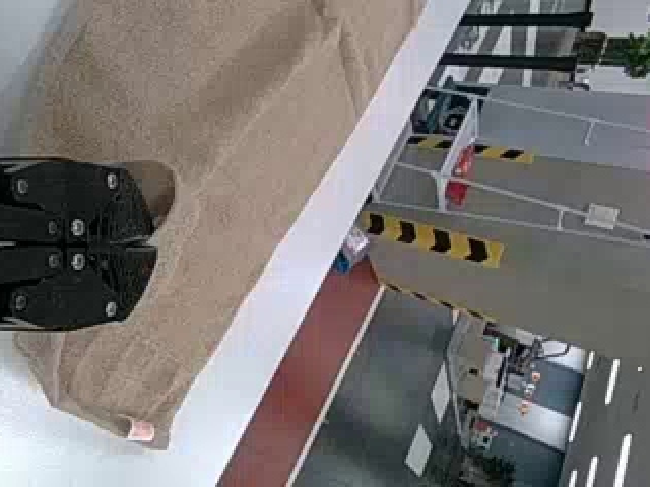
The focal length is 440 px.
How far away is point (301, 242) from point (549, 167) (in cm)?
227.4

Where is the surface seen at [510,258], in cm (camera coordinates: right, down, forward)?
(90.1, 7.4, 219.1)

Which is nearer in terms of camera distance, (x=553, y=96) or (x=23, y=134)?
(x=23, y=134)

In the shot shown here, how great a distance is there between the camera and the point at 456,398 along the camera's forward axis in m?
8.632

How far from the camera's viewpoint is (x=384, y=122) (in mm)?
625

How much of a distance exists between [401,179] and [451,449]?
30.730ft

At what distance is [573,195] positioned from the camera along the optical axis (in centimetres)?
226.3

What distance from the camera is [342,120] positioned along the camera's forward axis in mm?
508

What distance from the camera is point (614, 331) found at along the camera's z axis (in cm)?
228.3

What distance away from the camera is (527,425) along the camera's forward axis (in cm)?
1252.6

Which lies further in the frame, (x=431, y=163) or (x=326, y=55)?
(x=431, y=163)

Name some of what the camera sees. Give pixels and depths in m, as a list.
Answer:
- towel (240,173): 0.391 m

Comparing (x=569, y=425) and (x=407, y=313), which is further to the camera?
(x=569, y=425)

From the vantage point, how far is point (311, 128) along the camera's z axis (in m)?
0.465

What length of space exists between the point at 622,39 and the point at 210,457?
1184.9 cm

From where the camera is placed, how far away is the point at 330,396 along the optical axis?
3044mm

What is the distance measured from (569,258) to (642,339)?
1.973 ft

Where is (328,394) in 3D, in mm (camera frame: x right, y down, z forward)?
(15, 1026, 2993)
